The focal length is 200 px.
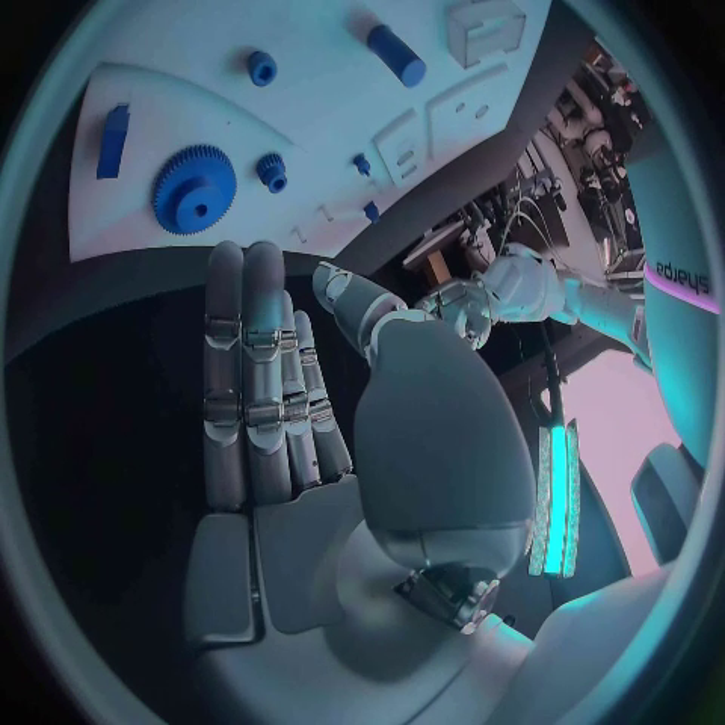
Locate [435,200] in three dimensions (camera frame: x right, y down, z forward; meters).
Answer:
(0.182, -0.299, 0.393)

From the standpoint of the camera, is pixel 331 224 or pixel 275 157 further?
pixel 331 224

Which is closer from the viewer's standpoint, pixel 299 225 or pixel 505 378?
pixel 299 225

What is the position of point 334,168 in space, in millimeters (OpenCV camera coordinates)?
(-23, -161, 174)

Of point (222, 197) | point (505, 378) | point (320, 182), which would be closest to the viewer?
point (222, 197)

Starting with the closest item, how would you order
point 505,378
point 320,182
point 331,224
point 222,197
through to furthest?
point 222,197 → point 320,182 → point 331,224 → point 505,378

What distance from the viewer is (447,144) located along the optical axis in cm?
20.2

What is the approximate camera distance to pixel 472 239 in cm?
134.2

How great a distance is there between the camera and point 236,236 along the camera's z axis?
17.6 cm

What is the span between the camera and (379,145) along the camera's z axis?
0.162m

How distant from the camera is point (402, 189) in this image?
0.284 meters

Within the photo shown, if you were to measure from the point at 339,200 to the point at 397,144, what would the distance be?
3.65 inches

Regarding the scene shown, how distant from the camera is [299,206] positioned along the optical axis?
199 mm

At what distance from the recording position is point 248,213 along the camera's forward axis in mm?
161

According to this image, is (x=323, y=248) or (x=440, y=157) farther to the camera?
(x=323, y=248)

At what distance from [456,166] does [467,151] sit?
0.040 m

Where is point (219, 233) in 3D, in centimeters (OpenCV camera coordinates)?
(-13.1, -9.9, 15.5)

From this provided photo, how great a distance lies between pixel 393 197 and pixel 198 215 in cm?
29.2

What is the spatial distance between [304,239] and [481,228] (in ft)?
4.601

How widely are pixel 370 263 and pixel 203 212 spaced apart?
54.1 cm

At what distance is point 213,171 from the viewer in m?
0.089

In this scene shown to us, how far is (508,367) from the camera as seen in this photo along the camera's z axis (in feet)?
8.036

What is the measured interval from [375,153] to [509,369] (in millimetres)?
3141
